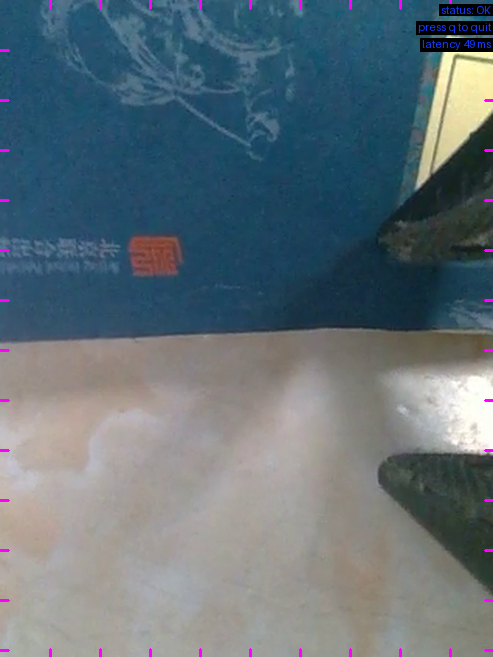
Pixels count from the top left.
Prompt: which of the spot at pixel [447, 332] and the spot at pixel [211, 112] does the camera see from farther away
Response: The spot at pixel [447, 332].

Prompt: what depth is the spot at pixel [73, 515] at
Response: 3.3 inches.

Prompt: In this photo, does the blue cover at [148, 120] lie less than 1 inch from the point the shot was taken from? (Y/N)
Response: N.

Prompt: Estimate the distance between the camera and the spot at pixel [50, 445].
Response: 3.5 inches.

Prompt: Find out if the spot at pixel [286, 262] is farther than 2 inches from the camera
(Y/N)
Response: Y.

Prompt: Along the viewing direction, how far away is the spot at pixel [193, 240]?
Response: 3.8 inches.

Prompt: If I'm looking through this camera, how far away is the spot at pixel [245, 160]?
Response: 3.7 inches.

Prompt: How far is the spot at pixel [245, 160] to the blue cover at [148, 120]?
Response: 0.6 inches.

